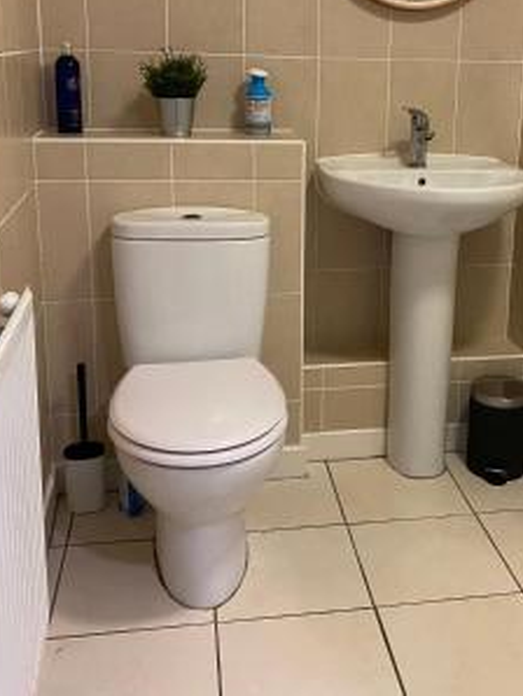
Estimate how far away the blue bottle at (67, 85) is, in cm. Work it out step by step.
Edge pixels: (67, 46), (69, 134)
Actual size across the view ~ 22.8 cm
Size in the image = sqrt((69 - 67)**2 + (134 - 46)**2) = 88 px
Focal length ~ 860 px
Distance from the camera = focal length * actual size / size in the image = 860 * 22.8 / 88 = 222.8 cm
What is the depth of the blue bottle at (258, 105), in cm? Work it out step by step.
Edge pixels: (258, 68), (258, 134)
Actual size across the view ~ 17.9 cm
Size in the image = 134 - 68 = 66 px
Distance from the camera = focal length * actual size / size in the image = 860 * 17.9 / 66 = 233.2 cm
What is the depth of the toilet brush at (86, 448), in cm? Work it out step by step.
Edge pixels: (81, 361), (85, 513)
Actual size across the view ~ 39.6 cm
Size in the image = sqrt((85 - 81)**2 + (513 - 361)**2) = 152 px
Distance from the camera = focal length * actual size / size in the image = 860 * 39.6 / 152 = 224.1 cm
